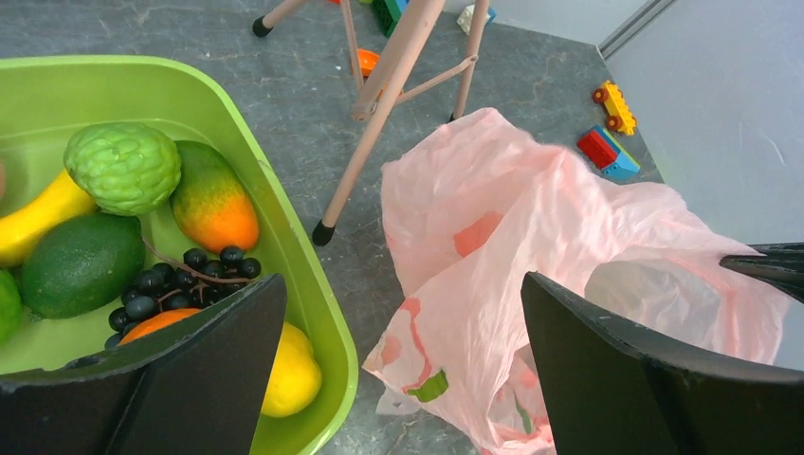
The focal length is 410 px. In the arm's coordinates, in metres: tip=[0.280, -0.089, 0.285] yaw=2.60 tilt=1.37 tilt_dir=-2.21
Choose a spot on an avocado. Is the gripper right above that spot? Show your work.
Avocado: pixel (82, 265)
Where the gripper would land: (296, 362)
Gap right in the picture ≈ -0.155 m
Gap up in the picture ≈ 0.056 m
Picture right, in the arm's axes = (cos(yaw), sin(yaw)) = (cos(2.60), sin(2.60)) = (-0.857, 0.516)
Picture up, in the arm's axes = (-sin(yaw), cos(yaw)) = (-0.516, -0.857)
Move = gap right × picture right + gap up × picture up = -0.155 × (-0.857, 0.516) + 0.056 × (-0.516, -0.857) = (0.104, -0.128) m
Target = tip + move = (0.280, -0.089) + (0.104, -0.128) = (0.384, -0.217) m
Distance to move = √(0.104² + (-0.128)²) = 0.165 m
Lined up (within 0.02 m)? 0.165 ≥ 0.02, so no
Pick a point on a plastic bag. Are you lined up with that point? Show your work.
Plastic bag: pixel (576, 227)
Where the gripper would land: (296, 362)
Gap right in the picture ≈ 0.098 m
Gap up in the picture ≈ 0.043 m
Picture right, in the arm's axes = (cos(yaw), sin(yaw)) = (cos(2.60), sin(2.60)) = (-0.857, 0.516)
Picture up, in the arm's axes = (-sin(yaw), cos(yaw)) = (-0.516, -0.857)
Move = gap right × picture right + gap up × picture up = 0.098 × (-0.857, 0.516) + 0.043 × (-0.516, -0.857) = (-0.106, 0.014) m
Target = tip + move = (0.280, -0.089) + (-0.106, 0.014) = (0.174, -0.075) m
Distance to move = √((-0.106)² + 0.014²) = 0.107 m
Lined up (within 0.02 m)? 0.107 ≥ 0.02, so no
